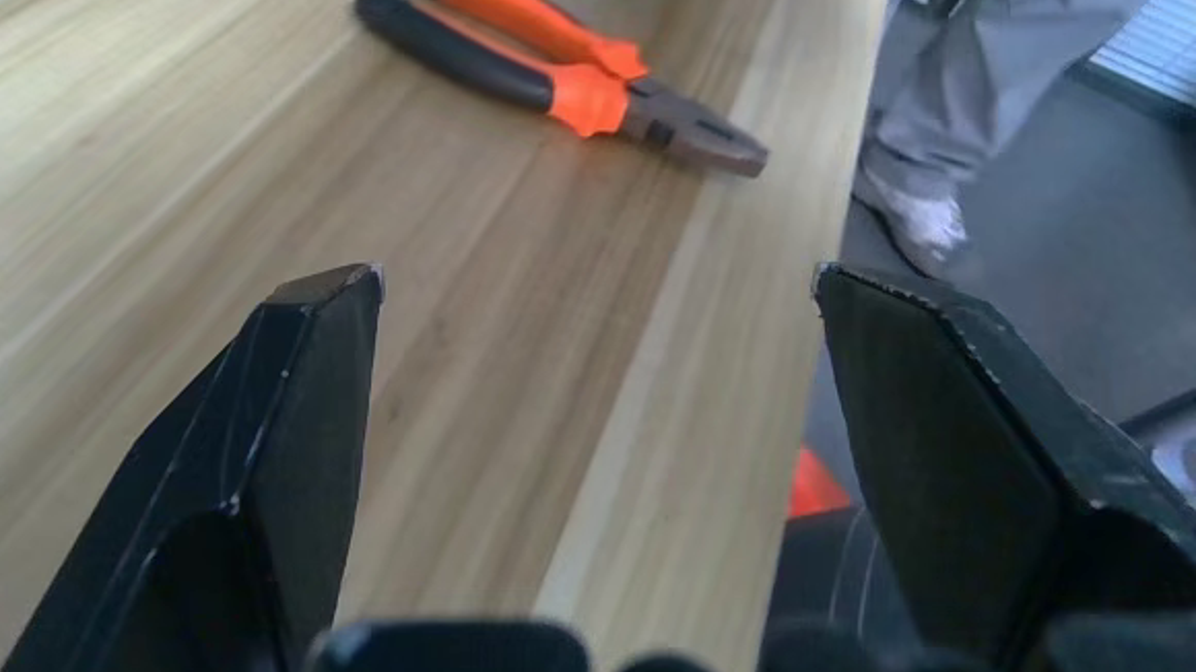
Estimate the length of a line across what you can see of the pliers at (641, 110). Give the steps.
Physical size: about 14.9 cm
Edge pixels: (424, 2), (759, 170)
Apparent size = sqrt((759 - 424)^2 + (170 - 2)^2) = 375 px
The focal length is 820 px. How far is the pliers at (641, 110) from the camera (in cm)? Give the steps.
Depth = focal length * physical size / apparent size = 820 * 14.9 / 375 = 32.6 cm
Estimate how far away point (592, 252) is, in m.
0.27
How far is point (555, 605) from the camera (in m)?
0.20
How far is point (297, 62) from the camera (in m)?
0.29
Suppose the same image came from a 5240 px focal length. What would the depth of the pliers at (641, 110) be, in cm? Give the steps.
Depth = focal length * physical size / apparent size = 5240 * 14.9 / 375 = 208.2 cm
